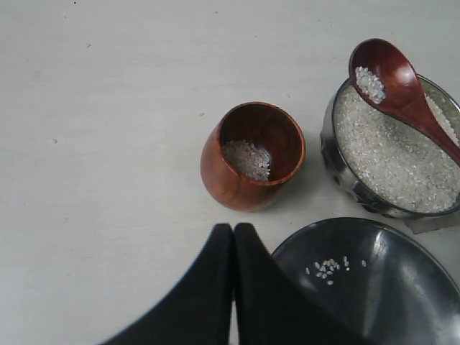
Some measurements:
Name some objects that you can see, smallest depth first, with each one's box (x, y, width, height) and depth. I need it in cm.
metal bowl: [321, 75, 139, 144], 28.5 cm
brown wooden cup: [201, 102, 104, 109], 28.6 cm
metal bowl: [273, 218, 187, 127], 30.6 cm

